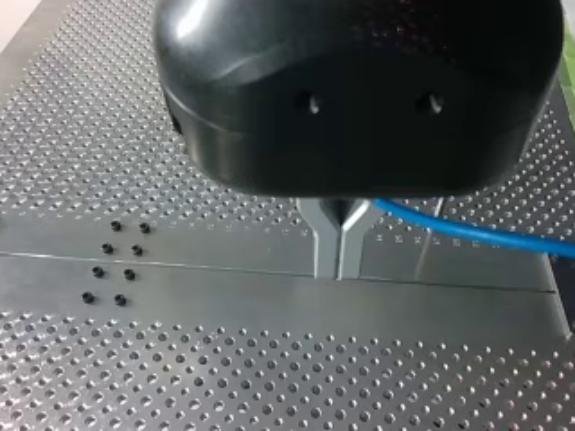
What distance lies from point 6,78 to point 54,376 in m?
0.472

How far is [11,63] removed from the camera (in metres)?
0.782

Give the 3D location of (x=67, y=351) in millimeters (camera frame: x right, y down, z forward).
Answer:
(-193, 119, 483)

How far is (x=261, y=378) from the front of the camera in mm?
464

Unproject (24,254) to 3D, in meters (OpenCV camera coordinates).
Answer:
(-0.263, 0.039, 0.552)

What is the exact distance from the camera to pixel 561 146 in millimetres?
673

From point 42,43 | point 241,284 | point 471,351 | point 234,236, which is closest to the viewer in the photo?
point 471,351

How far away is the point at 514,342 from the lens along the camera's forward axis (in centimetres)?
48.9

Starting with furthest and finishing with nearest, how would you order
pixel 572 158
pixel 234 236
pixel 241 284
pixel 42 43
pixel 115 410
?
1. pixel 42 43
2. pixel 572 158
3. pixel 234 236
4. pixel 241 284
5. pixel 115 410

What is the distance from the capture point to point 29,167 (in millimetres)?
637

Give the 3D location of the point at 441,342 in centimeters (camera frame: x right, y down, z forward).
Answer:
(13.9, 11.5, 48.8)

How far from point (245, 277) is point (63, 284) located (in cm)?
17.3

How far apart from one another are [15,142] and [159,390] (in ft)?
1.252

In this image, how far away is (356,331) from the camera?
19.51 inches

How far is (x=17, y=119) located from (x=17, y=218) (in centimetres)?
17.4

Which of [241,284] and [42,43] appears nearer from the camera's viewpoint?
[241,284]

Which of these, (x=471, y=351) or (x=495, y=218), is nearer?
(x=471, y=351)

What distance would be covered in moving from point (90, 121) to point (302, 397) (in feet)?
1.468

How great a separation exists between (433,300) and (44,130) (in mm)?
506

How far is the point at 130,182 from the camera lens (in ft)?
2.046

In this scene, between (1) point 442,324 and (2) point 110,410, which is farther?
(1) point 442,324

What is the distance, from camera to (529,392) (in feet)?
1.497

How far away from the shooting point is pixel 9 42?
0.822m
